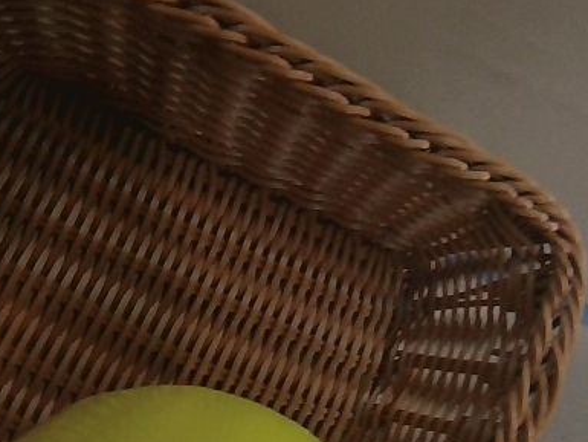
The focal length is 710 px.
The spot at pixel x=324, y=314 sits twenty-seven centimetres from the camera.
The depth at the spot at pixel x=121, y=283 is twenty-five centimetres.
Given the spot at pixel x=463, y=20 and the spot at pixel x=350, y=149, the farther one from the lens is the spot at pixel x=463, y=20.
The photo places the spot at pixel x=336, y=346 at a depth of twenty-seven centimetres.
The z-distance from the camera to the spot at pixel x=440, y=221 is twenty-six centimetres.
